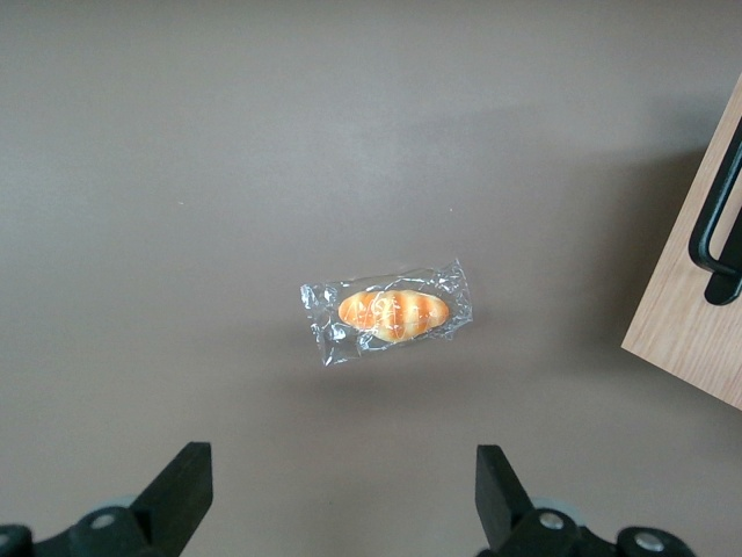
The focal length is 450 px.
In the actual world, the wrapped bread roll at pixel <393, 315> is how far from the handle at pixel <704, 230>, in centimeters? They're about 31.5cm apart.
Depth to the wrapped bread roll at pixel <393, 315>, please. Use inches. I'd estimate 21.0in.
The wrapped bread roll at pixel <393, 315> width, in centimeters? Something like 6.3cm.
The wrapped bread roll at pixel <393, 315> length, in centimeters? I make the wrapped bread roll at pixel <393, 315> about 13.4cm.
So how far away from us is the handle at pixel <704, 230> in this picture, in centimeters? 30.6cm from the camera.
